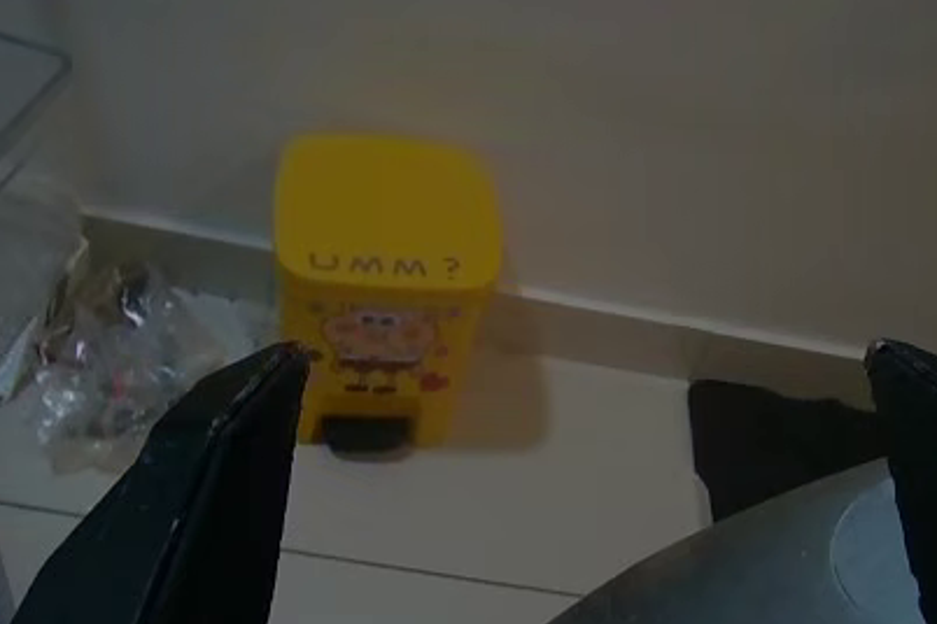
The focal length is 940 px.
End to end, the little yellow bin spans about 340 mm.
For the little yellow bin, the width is 194 mm.
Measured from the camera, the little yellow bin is 932 mm away.
